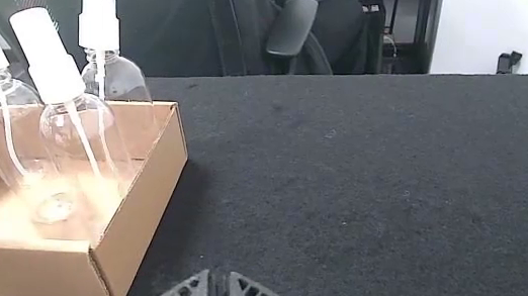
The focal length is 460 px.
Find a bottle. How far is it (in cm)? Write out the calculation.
Location: (80, 133)
Edge pixels: (41, 133), (102, 101)
Span in pixels = sqrt((102 - 41)^2 + (133 - 101)^2) = 69 px
Actual span: about 3.9 cm
Depth = focal length * actual span / span in pixels = 460 * 3.9 / 69 = 26.0 cm
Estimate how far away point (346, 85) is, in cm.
40.0
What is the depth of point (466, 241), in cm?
26.0
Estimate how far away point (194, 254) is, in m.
0.278
